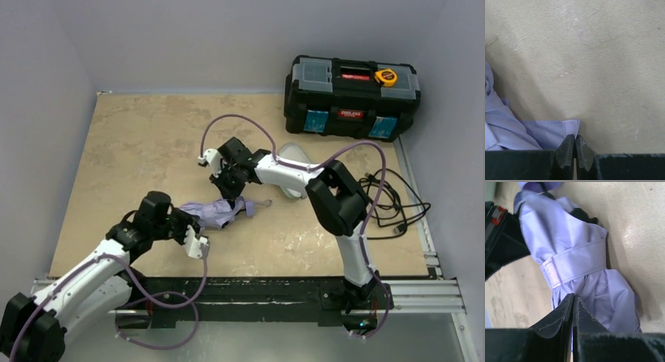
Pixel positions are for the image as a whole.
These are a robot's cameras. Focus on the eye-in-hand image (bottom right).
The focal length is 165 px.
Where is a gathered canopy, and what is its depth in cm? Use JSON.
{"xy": [598, 293], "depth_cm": 13.8}
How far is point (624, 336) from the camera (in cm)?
3.3
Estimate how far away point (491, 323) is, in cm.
57.1
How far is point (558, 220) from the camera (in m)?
0.144
